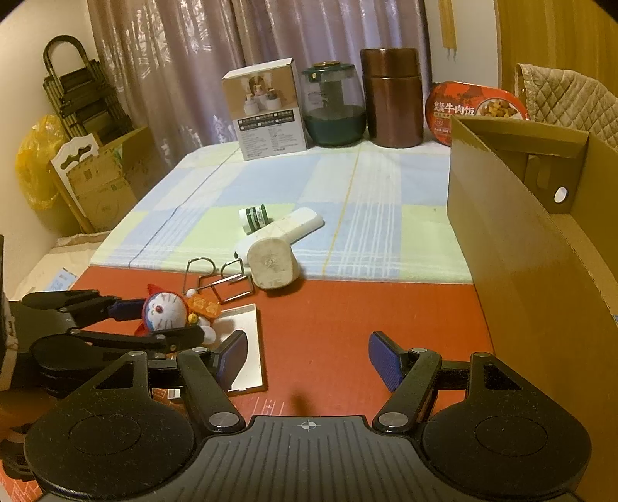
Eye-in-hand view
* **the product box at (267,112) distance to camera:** 48.7 cm.
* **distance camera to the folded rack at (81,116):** 115.8 cm.
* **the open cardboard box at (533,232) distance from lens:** 12.6 cm.
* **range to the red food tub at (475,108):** 40.0 cm.
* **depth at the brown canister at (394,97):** 43.4 cm.
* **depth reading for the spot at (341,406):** 19.6 cm.
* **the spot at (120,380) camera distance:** 7.1 cm.
